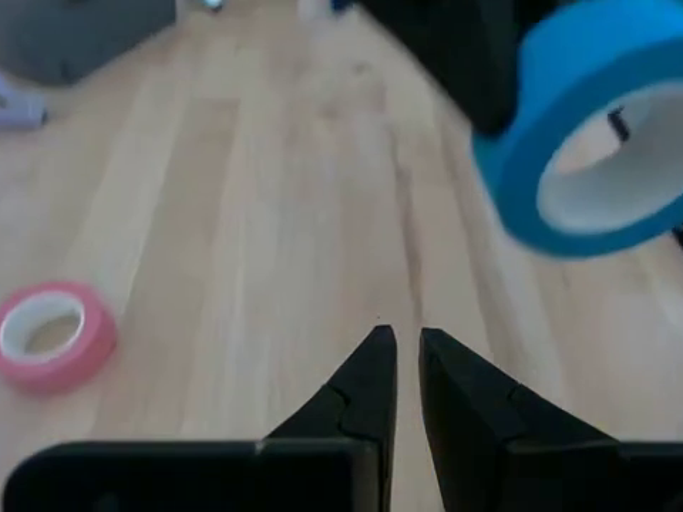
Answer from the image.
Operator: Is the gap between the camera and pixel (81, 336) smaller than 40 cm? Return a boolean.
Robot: true
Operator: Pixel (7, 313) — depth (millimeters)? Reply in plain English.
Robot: The depth of pixel (7, 313) is 261 mm.
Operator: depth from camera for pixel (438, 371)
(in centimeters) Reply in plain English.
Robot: The range from the camera to pixel (438, 371) is 8.3 cm.
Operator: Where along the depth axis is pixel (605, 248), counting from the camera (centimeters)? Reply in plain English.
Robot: The camera sees pixel (605, 248) at a depth of 12.5 cm.
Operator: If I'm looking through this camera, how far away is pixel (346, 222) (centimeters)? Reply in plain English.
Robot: Pixel (346, 222) sits 35.3 cm from the camera.
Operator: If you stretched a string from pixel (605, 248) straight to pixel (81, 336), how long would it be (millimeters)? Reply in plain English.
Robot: The direct distance between pixel (605, 248) and pixel (81, 336) works out to 258 mm.
